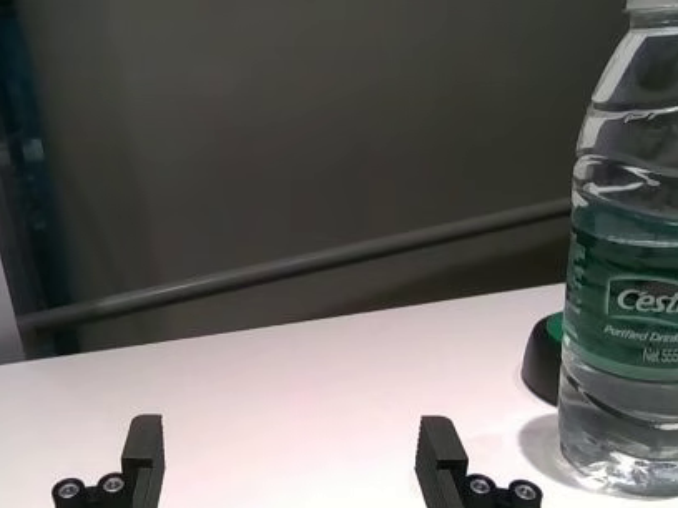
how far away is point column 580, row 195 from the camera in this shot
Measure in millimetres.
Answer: Approx. 290mm
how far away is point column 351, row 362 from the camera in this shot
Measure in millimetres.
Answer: Approx. 441mm
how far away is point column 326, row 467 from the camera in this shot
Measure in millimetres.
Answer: Approx. 336mm
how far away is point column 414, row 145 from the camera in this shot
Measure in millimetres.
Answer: Approx. 968mm
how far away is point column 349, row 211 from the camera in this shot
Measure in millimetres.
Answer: Approx. 962mm
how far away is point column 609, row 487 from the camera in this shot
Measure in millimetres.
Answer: Approx. 316mm
